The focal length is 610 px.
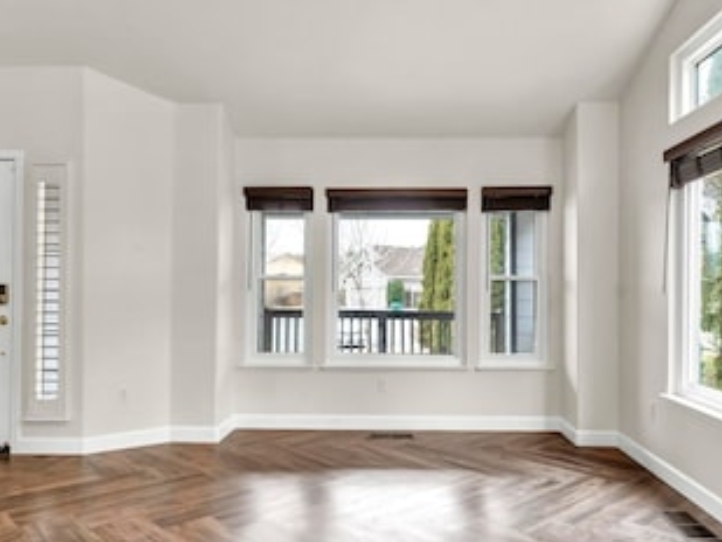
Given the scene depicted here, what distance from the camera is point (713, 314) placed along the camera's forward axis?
331 cm

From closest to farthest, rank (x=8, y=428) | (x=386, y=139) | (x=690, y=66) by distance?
(x=690, y=66) → (x=8, y=428) → (x=386, y=139)

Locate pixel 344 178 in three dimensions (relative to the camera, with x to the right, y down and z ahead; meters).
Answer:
(-0.12, -0.76, 5.08)

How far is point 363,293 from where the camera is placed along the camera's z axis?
5.17m

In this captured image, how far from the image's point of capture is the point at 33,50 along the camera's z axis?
4.18m

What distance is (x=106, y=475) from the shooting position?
3.75 m

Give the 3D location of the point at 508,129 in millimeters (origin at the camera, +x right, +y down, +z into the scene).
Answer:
(1198, -1128, 4879)

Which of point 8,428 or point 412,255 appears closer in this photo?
point 8,428

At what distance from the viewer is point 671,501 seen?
3175 mm

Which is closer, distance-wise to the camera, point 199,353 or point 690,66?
point 690,66

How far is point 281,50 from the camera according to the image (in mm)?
4099

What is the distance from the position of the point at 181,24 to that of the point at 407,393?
10.3 ft

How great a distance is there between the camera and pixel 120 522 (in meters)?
2.97

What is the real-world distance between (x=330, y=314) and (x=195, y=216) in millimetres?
1338

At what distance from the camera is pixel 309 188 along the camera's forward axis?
504 cm

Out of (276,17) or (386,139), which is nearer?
(276,17)

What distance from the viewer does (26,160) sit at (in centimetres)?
434

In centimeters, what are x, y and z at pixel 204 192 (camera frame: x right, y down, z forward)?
(-116, -58, 464)

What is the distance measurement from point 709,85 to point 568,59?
937 millimetres

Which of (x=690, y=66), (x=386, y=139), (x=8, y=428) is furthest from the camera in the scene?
(x=386, y=139)

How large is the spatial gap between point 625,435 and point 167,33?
162 inches

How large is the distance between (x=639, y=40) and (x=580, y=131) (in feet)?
2.48

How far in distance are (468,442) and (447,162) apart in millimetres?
2260
